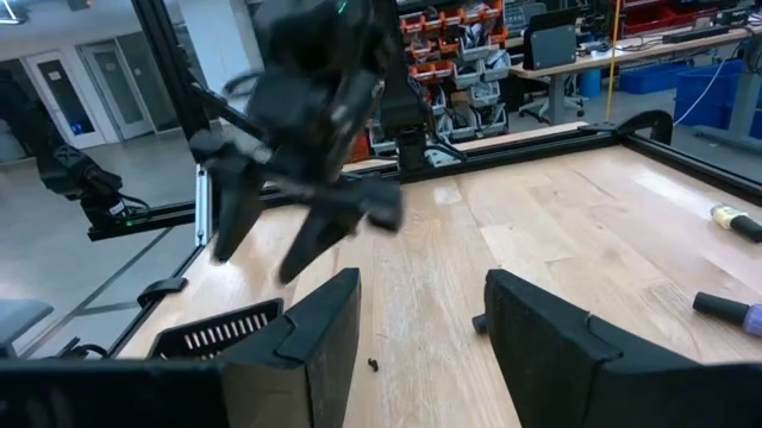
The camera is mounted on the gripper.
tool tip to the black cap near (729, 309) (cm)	31.5
